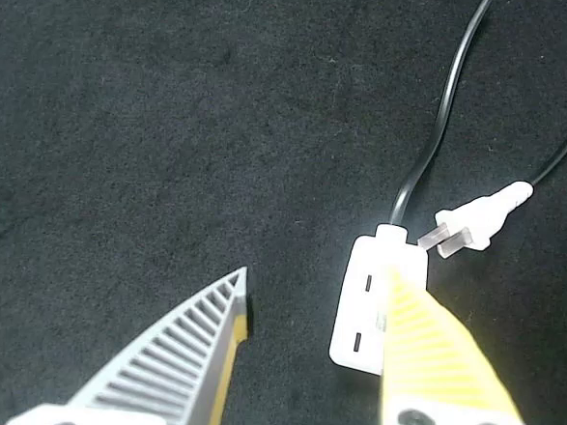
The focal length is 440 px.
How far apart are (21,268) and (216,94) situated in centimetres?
11.4

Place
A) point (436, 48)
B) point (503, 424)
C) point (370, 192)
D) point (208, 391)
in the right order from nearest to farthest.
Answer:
1. point (503, 424)
2. point (208, 391)
3. point (370, 192)
4. point (436, 48)

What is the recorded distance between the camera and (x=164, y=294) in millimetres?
179

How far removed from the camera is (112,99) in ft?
0.681

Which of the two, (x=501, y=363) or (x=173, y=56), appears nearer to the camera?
(x=501, y=363)

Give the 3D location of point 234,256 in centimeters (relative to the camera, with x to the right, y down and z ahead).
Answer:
(-2.1, 1.8, 18.3)

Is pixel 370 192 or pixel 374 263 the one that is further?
pixel 370 192

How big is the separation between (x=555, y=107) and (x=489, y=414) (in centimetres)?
17.8

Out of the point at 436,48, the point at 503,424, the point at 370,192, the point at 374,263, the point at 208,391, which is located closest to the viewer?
the point at 503,424

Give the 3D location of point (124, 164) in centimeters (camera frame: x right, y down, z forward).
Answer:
(-7.2, -2.2, 19.7)

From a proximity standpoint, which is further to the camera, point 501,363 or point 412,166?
point 412,166

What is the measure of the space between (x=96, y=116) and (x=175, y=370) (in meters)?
0.153

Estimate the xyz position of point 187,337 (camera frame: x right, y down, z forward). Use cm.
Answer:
(-2.2, 2.9, 10.0)

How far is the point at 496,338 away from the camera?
0.173 metres

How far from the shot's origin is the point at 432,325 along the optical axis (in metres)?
0.099

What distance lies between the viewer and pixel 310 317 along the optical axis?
0.176m

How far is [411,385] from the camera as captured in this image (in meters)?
0.084

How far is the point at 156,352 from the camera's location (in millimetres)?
95

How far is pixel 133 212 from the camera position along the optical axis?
0.190 m

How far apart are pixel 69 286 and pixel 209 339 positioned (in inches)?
4.21

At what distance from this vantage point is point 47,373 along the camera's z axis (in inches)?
6.72

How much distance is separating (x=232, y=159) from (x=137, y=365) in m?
0.119

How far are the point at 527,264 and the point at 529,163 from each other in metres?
0.045
